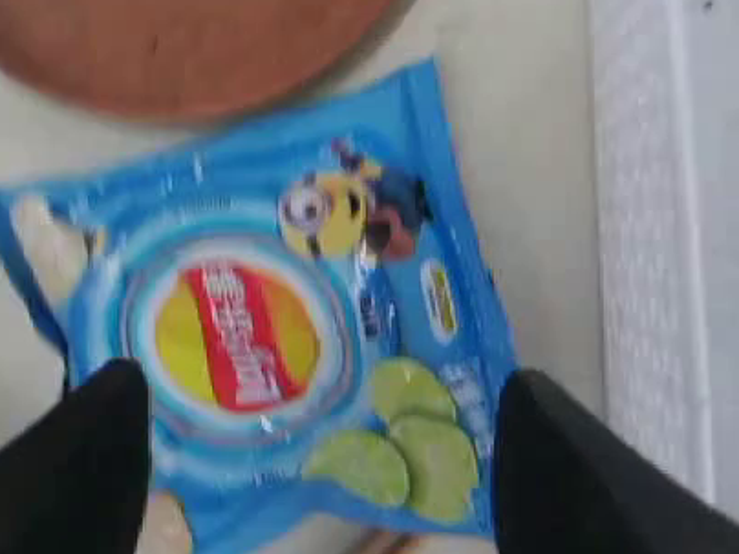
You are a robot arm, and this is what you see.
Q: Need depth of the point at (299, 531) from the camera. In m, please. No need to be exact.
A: The camera is separated from the point at (299, 531) by 0.26 m.
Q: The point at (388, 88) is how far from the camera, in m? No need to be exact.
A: From the lens, the point at (388, 88) is about 0.23 m away.
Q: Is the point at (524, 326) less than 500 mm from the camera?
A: Yes
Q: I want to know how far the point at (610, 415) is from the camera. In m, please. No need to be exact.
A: The point at (610, 415) is at a depth of 0.26 m.
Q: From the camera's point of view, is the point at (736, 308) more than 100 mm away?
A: Yes
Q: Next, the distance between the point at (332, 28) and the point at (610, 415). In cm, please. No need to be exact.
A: distance from the point at (332, 28) to the point at (610, 415) is roughly 13 cm
